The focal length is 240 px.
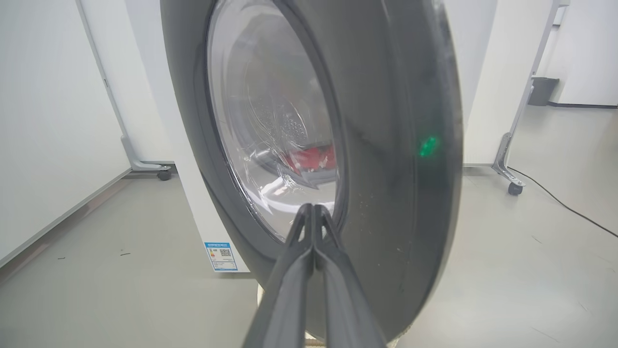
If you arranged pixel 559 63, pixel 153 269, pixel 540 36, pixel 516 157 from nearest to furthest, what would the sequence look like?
pixel 153 269 < pixel 540 36 < pixel 516 157 < pixel 559 63

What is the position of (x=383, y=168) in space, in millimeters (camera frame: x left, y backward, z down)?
(-31, -99, -6)

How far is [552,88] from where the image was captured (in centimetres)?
227.6

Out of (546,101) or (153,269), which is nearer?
(153,269)

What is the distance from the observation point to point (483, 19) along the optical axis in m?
0.349

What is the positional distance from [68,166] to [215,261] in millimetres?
675

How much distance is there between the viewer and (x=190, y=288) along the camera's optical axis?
0.577 m

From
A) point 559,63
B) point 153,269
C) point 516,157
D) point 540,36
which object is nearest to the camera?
point 153,269

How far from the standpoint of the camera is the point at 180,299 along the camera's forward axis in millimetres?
550

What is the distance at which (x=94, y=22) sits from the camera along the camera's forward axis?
0.806 metres

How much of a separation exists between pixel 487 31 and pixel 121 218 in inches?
42.76

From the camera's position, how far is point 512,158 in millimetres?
1263

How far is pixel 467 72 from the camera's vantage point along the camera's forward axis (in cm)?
38.3

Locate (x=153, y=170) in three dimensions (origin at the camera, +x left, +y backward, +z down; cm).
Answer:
(71.7, -106.5, -5.2)

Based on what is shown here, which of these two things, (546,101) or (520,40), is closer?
(520,40)

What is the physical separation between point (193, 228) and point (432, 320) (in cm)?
71.8

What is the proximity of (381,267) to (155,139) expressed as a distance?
1188 mm

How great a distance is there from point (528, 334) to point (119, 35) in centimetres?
150.2

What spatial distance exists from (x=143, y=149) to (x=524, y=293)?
4.775ft

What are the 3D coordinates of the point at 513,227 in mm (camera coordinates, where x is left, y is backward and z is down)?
(-691, -778, 156)

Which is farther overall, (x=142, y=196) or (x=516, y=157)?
(x=516, y=157)

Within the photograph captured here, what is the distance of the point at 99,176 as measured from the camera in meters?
0.913

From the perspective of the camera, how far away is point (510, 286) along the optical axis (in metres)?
0.586
